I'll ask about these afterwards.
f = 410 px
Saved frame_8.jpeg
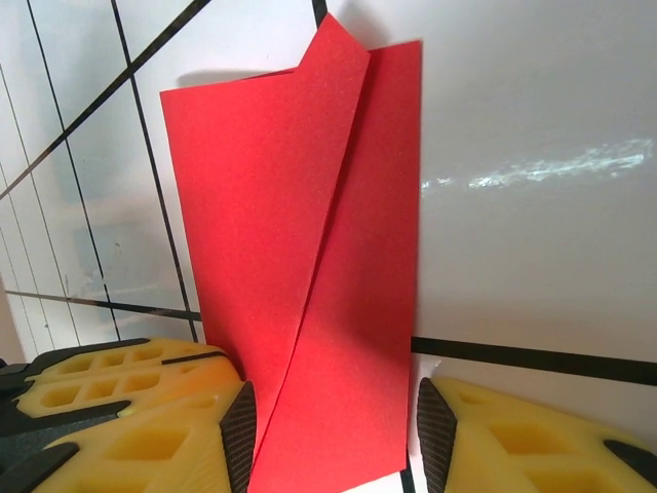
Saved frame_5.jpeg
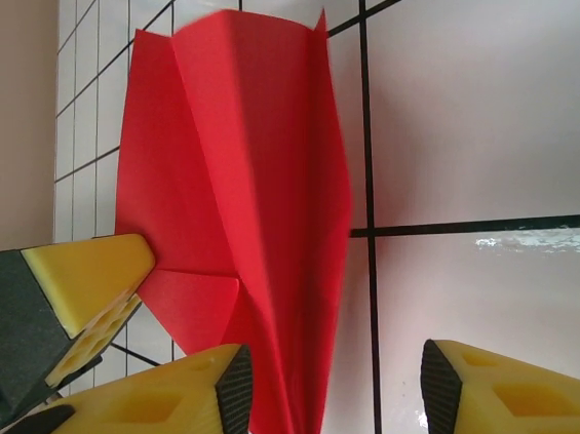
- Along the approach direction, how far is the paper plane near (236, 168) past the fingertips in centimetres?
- Still 7.0 centimeters.
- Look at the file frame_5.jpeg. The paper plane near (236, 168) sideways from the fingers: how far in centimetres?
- About 3.5 centimeters to the left.
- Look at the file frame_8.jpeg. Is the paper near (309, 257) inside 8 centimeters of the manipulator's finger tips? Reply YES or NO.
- YES
